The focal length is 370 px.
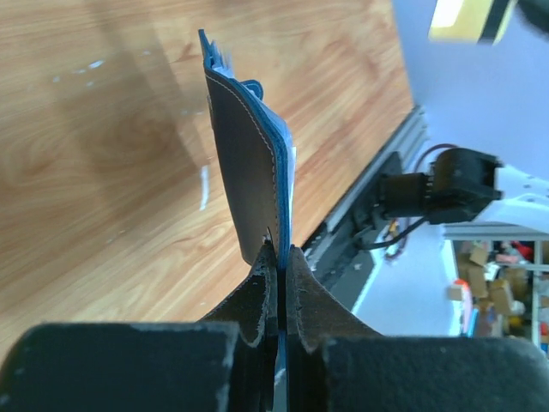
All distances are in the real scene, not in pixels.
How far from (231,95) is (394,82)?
0.56 meters

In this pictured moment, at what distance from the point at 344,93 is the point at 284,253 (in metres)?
0.40

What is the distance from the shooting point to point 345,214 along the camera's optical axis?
0.46m

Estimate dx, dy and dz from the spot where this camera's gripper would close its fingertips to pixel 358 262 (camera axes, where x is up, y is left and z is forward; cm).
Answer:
(-5.4, -10.6, 32.6)

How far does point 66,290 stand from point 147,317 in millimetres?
56

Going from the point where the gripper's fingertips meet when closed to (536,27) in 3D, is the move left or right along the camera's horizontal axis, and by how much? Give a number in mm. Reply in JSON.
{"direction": "right", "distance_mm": 142}

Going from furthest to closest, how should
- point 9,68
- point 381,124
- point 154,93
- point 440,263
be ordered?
point 440,263 → point 381,124 → point 154,93 → point 9,68

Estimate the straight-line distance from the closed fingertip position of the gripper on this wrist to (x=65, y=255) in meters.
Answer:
0.13

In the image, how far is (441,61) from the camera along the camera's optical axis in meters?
0.68

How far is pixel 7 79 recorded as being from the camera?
18.6 cm

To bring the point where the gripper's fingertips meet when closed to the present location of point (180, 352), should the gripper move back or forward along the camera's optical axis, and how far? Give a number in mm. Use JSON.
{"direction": "back", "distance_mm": 117}

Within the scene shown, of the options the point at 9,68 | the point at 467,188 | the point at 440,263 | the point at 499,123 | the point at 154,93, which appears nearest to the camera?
the point at 9,68

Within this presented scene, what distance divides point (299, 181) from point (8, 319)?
0.27 meters

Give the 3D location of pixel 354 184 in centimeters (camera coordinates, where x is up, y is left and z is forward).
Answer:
(2.9, -10.8, 49.6)

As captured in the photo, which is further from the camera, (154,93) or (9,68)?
(154,93)

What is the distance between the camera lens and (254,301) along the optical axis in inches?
3.52

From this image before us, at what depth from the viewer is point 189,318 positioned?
26.7 centimetres

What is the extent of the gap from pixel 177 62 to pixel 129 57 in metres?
0.04

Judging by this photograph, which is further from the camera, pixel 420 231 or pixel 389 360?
pixel 420 231

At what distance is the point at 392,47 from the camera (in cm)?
62.6

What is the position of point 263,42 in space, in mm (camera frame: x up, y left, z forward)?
(153, 10, 347)

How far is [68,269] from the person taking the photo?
204 millimetres

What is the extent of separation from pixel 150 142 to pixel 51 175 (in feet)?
0.22

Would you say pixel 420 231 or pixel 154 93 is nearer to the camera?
pixel 154 93

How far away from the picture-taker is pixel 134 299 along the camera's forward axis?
234mm

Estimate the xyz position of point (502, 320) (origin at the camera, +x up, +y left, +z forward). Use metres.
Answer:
(-1.264, -2.515, 3.964)

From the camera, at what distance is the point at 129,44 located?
9.44 inches
